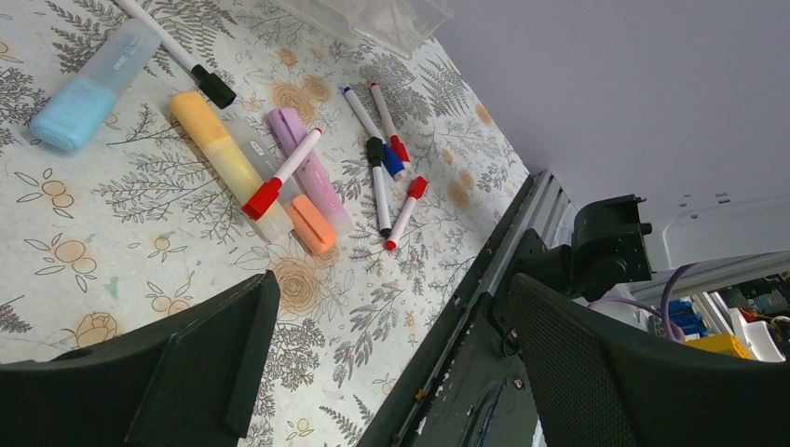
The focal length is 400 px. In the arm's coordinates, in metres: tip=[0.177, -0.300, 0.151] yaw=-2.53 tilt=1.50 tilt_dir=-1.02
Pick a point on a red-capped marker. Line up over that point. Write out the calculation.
Red-capped marker: pixel (418, 186)
Going straight down, the gripper lands at: (238, 360)
Error right in the picture ~ 0.140 m
Error up in the picture ~ 0.203 m
Picture right, in the arm's axes = (cos(yaw), sin(yaw)) = (cos(-2.53), sin(-2.53)) = (-0.819, -0.574)
Picture up, in the arm's axes = (-sin(yaw), cos(yaw)) = (0.574, -0.819)
Move = error right * picture right + error up * picture up = 0.140 * (-0.819, -0.574) + 0.203 * (0.574, -0.819) = (0.002, -0.247) m
Target = tip + move = (0.177, -0.300) + (0.002, -0.247) = (0.179, -0.547) m
Length of the move = sqrt(0.002**2 + (-0.247)**2) = 0.247 m
Lined up before moving (within 0.02 m)? 0.247 >= 0.02, so no
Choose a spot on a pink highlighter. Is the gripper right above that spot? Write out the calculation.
Pink highlighter: pixel (289, 129)
Going straight down, the gripper lands at: (238, 360)
Error right in the picture ~ -0.008 m, ignoring height (the point only appears right of the landing spot because of the viewpoint)
Error up in the picture ~ 0.179 m
Picture right, in the arm's axes = (cos(yaw), sin(yaw)) = (cos(-2.53), sin(-2.53)) = (-0.819, -0.574)
Picture up, in the arm's axes = (-sin(yaw), cos(yaw)) = (0.574, -0.819)
Move = error right * picture right + error up * picture up = -0.008 * (-0.819, -0.574) + 0.179 * (0.574, -0.819) = (0.109, -0.142) m
Target = tip + move = (0.177, -0.300) + (0.109, -0.142) = (0.286, -0.442) m
Length of the move = sqrt(0.109**2 + (-0.142)**2) = 0.179 m
Lined up (within 0.02 m)? 0.179 >= 0.02, so no
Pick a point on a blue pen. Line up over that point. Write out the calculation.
Blue pen: pixel (393, 165)
Going straight down, the gripper lands at: (238, 360)
Error right in the picture ~ 0.107 m
Error up in the picture ~ 0.215 m
Picture right, in the arm's axes = (cos(yaw), sin(yaw)) = (cos(-2.53), sin(-2.53)) = (-0.819, -0.574)
Picture up, in the arm's axes = (-sin(yaw), cos(yaw)) = (0.574, -0.819)
Move = error right * picture right + error up * picture up = 0.107 * (-0.819, -0.574) + 0.215 * (0.574, -0.819) = (0.036, -0.238) m
Target = tip + move = (0.177, -0.300) + (0.036, -0.238) = (0.213, -0.538) m
Length of the move = sqrt(0.036**2 + (-0.238)**2) = 0.241 m
Lined up before moving (within 0.02 m)? 0.241 >= 0.02, so no
